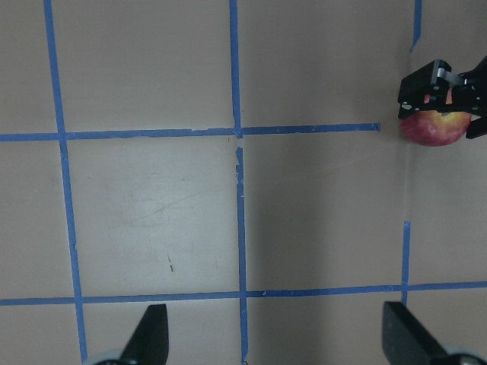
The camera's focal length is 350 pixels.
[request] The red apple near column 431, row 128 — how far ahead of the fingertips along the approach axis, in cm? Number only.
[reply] 28
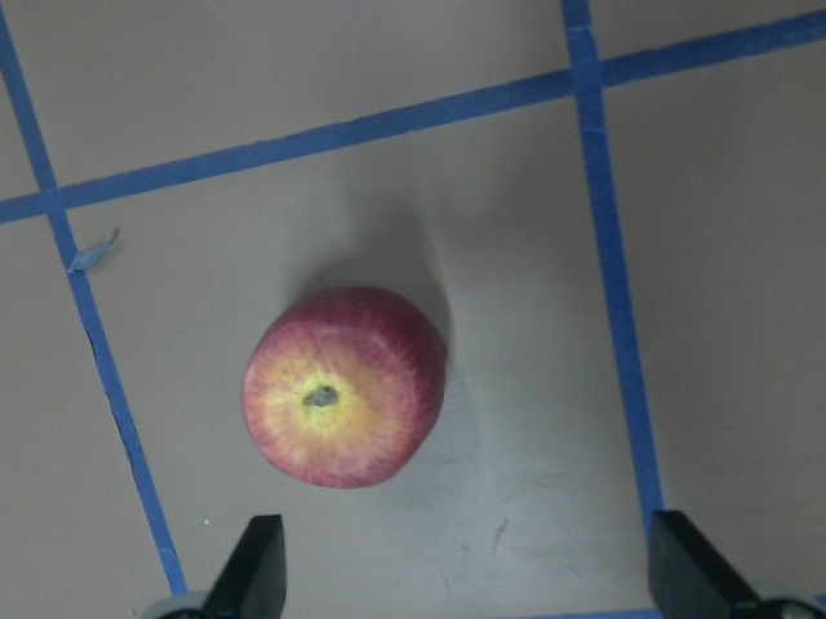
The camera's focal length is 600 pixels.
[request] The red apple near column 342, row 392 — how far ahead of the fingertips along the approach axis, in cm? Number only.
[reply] 5
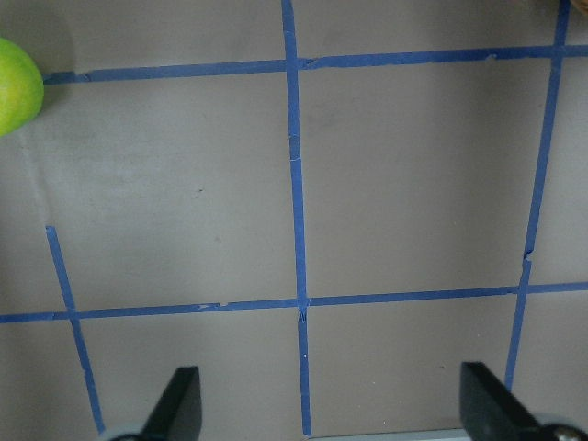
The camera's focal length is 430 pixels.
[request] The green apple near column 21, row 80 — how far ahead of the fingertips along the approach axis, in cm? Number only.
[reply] 18
